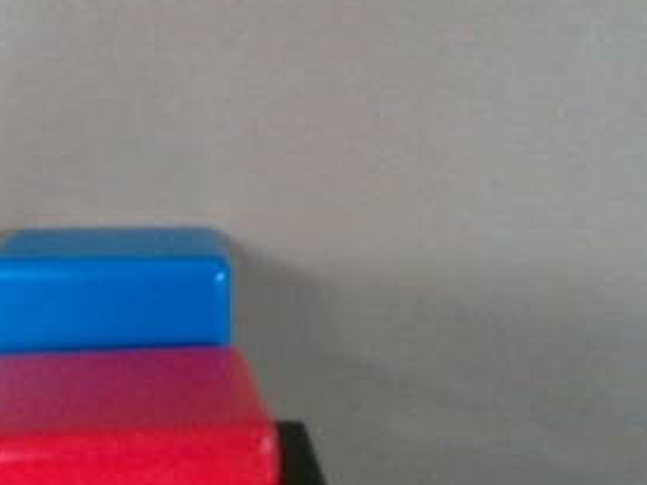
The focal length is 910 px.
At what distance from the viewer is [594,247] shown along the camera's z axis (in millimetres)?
231

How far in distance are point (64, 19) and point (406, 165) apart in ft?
0.288

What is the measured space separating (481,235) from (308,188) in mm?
43

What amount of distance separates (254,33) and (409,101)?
0.040 meters

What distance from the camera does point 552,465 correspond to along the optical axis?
23.7 centimetres

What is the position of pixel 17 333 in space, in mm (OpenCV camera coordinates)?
(-57, 17, 166)

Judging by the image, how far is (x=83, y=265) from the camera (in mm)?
167

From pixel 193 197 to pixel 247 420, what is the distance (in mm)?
86

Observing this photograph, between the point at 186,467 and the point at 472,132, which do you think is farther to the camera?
the point at 472,132

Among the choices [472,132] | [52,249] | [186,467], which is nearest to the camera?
[186,467]

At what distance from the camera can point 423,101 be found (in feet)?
0.718

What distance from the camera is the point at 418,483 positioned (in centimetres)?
23.3

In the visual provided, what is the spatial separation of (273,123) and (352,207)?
2.8 centimetres

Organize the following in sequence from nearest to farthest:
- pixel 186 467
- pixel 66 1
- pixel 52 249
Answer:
pixel 186 467 → pixel 52 249 → pixel 66 1

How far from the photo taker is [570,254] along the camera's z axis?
230mm

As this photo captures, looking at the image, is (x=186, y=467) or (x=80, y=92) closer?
(x=186, y=467)

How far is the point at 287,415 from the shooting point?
8.85 inches

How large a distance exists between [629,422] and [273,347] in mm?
89

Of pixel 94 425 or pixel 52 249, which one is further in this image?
pixel 52 249

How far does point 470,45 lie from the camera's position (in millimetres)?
219

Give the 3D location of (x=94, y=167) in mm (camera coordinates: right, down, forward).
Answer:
(-54, -17, 208)

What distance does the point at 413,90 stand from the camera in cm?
21.8

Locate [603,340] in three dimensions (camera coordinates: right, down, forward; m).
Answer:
(0.066, 0.023, 0.235)
